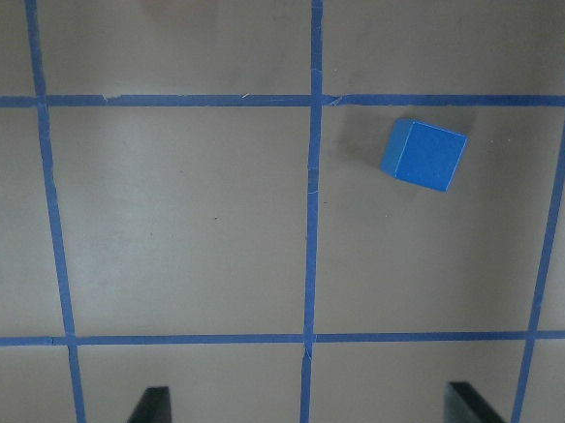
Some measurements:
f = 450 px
The straight-line distance between the gripper tips and the blue block is 26.8 centimeters.
